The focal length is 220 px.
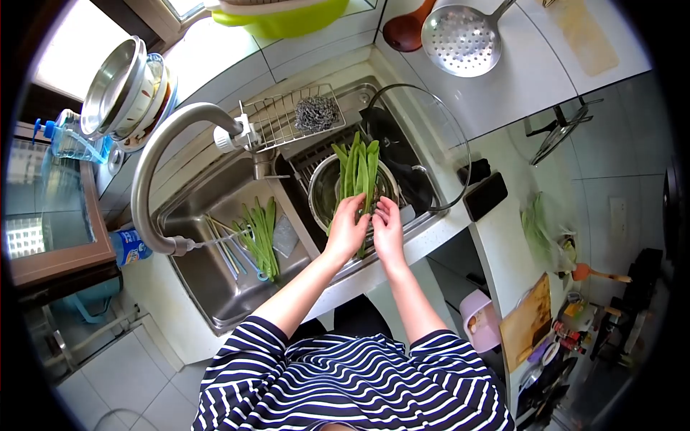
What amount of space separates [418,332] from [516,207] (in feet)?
1.618

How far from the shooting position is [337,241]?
0.373 m

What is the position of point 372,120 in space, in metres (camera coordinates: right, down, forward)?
(0.087, -0.234, 0.544)

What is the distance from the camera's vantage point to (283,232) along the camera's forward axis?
0.690 metres

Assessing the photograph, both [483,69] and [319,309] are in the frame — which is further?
[319,309]

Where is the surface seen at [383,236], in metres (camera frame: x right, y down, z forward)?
(0.076, 0.048, 0.382)

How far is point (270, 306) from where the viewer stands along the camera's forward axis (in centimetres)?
30.4

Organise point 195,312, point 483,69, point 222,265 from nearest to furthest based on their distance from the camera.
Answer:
point 483,69 → point 195,312 → point 222,265

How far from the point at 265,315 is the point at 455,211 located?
48.6 cm

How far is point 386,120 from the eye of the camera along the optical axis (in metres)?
0.526

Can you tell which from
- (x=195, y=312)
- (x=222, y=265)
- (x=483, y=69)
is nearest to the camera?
(x=483, y=69)

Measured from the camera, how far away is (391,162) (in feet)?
1.573

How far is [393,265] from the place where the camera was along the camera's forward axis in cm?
36.1

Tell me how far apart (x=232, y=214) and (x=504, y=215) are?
87.7cm

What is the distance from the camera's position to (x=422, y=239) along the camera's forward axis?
51.3cm

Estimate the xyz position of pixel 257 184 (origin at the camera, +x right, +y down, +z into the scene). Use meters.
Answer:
(-0.276, -0.084, 0.701)

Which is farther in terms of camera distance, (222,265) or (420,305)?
(222,265)

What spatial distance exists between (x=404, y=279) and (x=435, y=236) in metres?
0.216

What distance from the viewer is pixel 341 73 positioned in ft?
1.608

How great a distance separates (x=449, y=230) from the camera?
0.517 metres

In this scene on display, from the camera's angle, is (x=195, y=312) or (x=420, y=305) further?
(x=195, y=312)

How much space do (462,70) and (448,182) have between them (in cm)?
33.0

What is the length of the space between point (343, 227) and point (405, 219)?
234 millimetres
